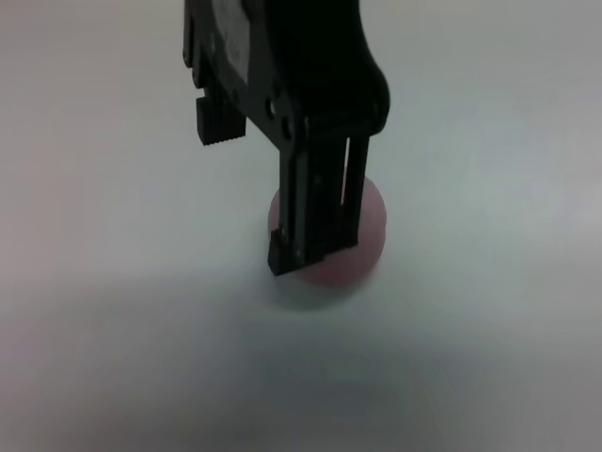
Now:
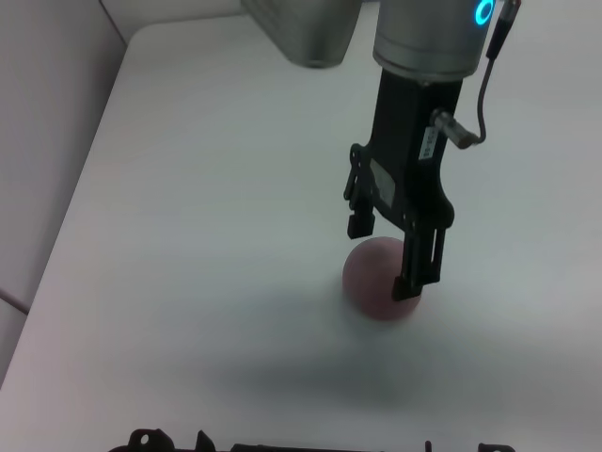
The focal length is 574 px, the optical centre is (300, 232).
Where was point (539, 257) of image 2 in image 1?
[548, 175]
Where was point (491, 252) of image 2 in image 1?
[482, 174]
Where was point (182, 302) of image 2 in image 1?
[57, 279]
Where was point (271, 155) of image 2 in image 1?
[162, 52]
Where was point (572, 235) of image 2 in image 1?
[593, 140]
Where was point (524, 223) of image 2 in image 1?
[526, 127]
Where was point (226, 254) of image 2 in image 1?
[112, 205]
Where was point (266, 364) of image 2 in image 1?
[184, 356]
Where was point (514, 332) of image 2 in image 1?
[517, 284]
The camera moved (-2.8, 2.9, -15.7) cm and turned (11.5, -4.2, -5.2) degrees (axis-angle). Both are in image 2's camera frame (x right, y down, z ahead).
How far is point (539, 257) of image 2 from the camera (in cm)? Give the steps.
In image 1: (548, 175)
Lens distortion: small
With the camera's turn undone = (548, 175) rotated by (-11.5, 4.2, 5.2) degrees = (600, 316)
Disparity in x = 600 - 539 = 61 px
Pixels from centre = 600 - 300 = 300 px
Depth = (focal length * move right - pixels from centre * move ahead) / disparity = (574 * (-2.8) - 300 * (-15.7)) / 61 = (-1607.2 - (-4710)) / 61 = 3102.8 / 61 = 50.9 cm
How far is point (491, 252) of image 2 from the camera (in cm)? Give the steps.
In image 1: (482, 174)
Lens distortion: small
With the camera's turn undone = (482, 174) rotated by (-11.5, 4.2, 5.2) degrees = (530, 309)
Disparity in y = 309 - 252 = 57 px
Pixels from centre = 309 - 232 = 77 px
Depth = (focal length * move down - pixels from centre * move ahead) / disparity = (574 * 2.9 - 77 * (-15.7)) / 57 = (1664.6 - (-1208.9)) / 57 = 2873.5 / 57 = 50.4 cm
